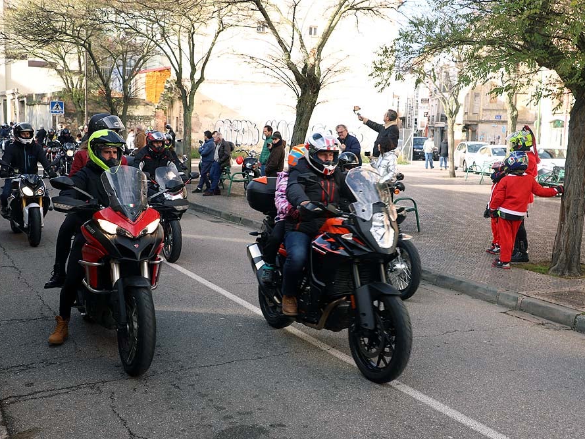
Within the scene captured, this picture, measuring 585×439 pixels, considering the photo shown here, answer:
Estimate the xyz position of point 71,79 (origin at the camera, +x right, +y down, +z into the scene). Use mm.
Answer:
(-12978, -8228, 39916)

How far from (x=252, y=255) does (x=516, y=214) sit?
14.7 feet

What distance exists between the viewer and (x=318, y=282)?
517 cm

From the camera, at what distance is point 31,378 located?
4816mm

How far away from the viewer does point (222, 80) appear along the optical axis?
1828 inches

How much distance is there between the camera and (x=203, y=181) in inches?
761

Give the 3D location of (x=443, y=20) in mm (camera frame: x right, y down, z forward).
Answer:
(2101, -2768, 9385)

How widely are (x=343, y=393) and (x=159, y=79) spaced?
41524 millimetres

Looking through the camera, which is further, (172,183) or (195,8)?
(195,8)

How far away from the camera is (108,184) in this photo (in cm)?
507

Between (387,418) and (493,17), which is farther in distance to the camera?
(493,17)

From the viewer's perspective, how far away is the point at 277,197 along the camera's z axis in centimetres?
573

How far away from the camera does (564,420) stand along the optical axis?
4.26 metres

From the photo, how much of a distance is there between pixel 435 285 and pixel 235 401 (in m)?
4.71

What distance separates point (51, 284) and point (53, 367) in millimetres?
1114

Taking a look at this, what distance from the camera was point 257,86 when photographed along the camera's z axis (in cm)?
4731

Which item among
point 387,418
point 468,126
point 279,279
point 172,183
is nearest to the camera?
point 387,418

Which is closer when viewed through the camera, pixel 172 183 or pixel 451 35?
pixel 172 183

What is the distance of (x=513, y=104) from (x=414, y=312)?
2380 cm

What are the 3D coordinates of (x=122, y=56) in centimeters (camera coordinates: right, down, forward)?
(-813, -782, 3255)

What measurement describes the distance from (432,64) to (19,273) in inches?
304

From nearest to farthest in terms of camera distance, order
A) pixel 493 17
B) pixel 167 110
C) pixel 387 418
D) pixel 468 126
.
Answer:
1. pixel 387 418
2. pixel 493 17
3. pixel 167 110
4. pixel 468 126

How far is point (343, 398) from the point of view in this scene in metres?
4.54
